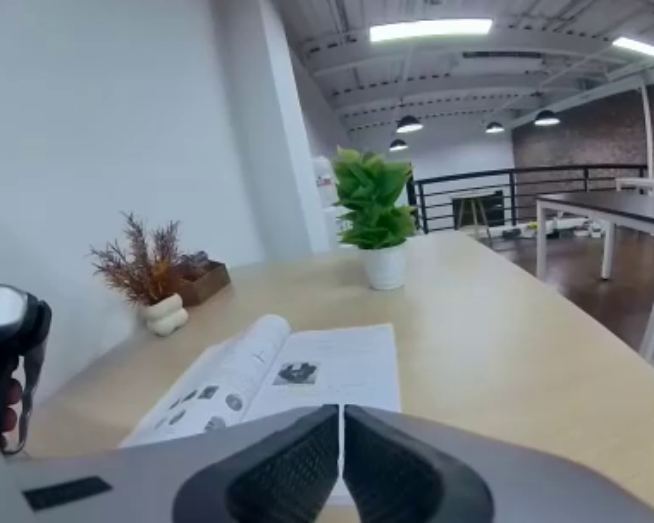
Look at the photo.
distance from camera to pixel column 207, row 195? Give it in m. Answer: Around 1.11 meters
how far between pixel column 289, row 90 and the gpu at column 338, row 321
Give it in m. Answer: No gpu in view, so I can't say.
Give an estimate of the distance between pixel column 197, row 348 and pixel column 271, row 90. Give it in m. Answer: Around 1.52 meters
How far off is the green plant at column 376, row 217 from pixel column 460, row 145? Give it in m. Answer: Around 5.75 meters
